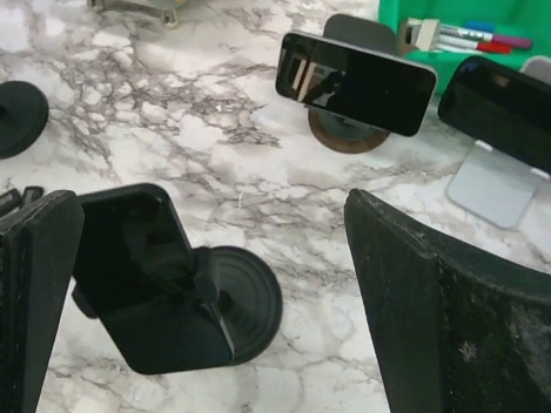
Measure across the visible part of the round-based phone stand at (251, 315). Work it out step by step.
Actual size ≈ 9.9 cm
Edges: (243, 249), (257, 355)
Size in the image = √((257 - 243)² + (355 - 249)²) = 107 px
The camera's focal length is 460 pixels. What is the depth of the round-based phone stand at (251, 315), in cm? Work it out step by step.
Distance = focal length · actual size / size in the image = 460 · 9.9 / 107 = 42.6 cm
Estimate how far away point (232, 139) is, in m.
0.535
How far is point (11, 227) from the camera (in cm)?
10.7
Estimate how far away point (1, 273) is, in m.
0.098
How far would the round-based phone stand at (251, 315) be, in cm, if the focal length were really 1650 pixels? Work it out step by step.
Distance = focal length · actual size / size in the image = 1650 · 9.9 / 107 = 152.7 cm
